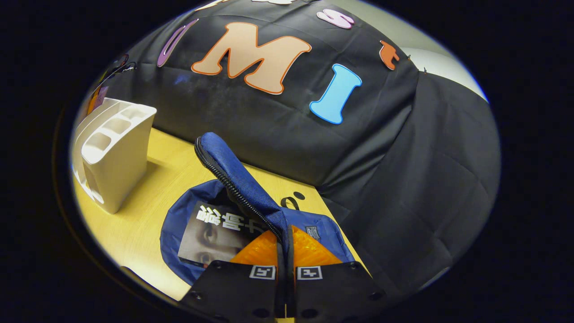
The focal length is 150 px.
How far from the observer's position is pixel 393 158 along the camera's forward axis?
2.367 feet

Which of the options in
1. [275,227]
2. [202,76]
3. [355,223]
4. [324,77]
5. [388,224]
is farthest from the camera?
[355,223]

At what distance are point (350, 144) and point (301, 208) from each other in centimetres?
42.0

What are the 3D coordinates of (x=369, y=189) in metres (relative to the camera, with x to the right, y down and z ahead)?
(0.521, 0.167, 0.806)

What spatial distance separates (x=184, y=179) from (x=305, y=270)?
0.387 meters

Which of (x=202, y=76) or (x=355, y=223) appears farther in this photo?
(x=355, y=223)

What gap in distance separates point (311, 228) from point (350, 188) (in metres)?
0.588

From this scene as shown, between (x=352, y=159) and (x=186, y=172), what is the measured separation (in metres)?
0.721

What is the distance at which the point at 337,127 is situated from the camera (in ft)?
1.932

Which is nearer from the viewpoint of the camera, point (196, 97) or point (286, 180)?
point (196, 97)

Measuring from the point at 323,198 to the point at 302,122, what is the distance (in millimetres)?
505

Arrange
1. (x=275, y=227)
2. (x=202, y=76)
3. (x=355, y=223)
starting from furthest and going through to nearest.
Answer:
1. (x=355, y=223)
2. (x=202, y=76)
3. (x=275, y=227)

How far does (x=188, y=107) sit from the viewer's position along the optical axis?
0.418m

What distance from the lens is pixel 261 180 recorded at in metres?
0.553

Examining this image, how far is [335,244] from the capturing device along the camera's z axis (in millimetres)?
277

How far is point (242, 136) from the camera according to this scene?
0.533 meters

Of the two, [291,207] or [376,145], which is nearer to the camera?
[291,207]

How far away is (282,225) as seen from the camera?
11.3cm

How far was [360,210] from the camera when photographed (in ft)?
2.653

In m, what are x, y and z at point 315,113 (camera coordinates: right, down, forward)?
(0.111, -0.241, 0.536)

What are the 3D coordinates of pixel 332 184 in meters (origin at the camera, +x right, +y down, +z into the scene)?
(0.243, 0.112, 0.751)

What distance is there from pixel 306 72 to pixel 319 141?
1.096 feet

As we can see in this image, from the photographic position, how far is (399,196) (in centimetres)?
64.2
